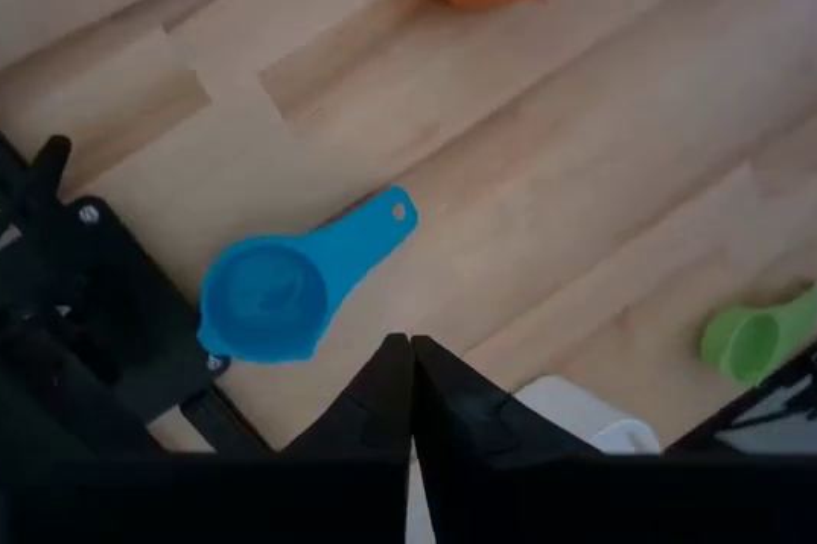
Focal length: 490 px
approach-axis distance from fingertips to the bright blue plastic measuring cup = 186 mm
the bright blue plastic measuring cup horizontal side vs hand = Left
